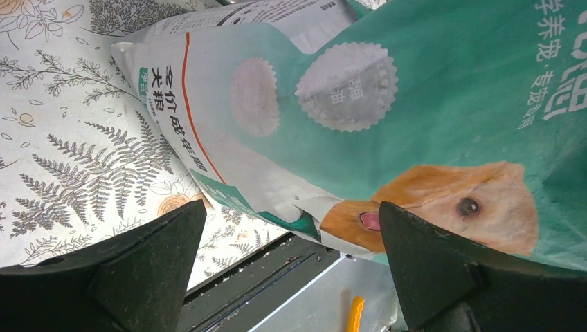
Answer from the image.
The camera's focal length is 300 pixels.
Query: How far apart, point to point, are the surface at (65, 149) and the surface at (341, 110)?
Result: About 25.6 cm.
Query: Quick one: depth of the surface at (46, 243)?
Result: About 26.4 cm.
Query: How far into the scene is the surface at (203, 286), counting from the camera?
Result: About 39.8 cm.
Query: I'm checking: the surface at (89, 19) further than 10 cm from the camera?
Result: Yes.
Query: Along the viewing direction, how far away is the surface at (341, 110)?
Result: About 13.0 cm.
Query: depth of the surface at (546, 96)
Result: About 11.0 cm.
